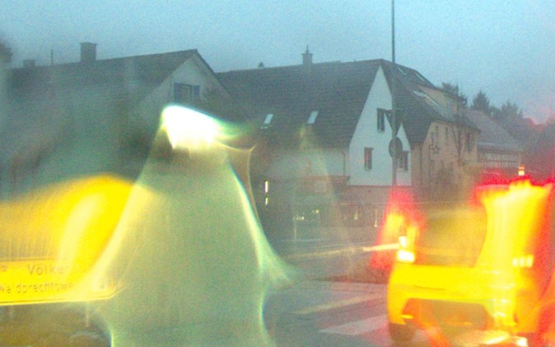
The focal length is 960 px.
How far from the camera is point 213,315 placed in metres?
11.6

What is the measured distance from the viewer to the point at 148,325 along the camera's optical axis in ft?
34.0

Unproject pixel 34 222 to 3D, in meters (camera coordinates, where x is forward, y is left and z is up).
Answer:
(37.05, 8.96, -1.74)

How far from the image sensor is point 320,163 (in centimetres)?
5884

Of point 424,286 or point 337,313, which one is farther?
point 337,313

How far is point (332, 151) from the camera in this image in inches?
2297

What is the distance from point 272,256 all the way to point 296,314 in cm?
891

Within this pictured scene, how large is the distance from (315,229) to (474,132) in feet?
61.0

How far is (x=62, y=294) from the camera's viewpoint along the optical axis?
1019 centimetres

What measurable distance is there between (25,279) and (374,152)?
5079 cm

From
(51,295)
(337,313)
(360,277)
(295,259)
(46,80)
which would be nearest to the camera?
(51,295)

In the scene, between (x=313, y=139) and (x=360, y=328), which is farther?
(x=313, y=139)

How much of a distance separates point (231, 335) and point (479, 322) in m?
2.84

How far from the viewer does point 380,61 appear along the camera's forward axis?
201ft

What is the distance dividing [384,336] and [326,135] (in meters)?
48.3

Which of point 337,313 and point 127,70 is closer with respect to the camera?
point 337,313

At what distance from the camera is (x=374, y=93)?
60361 millimetres

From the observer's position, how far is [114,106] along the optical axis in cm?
4424

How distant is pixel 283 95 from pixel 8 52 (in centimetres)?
2845

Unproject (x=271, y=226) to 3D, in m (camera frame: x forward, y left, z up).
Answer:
(30.81, 0.19, -1.61)

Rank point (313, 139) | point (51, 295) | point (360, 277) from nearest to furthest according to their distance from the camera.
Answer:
point (51, 295)
point (360, 277)
point (313, 139)

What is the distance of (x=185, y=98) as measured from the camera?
153ft

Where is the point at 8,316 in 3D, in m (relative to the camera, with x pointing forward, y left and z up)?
(10.00, 2.68, -1.37)
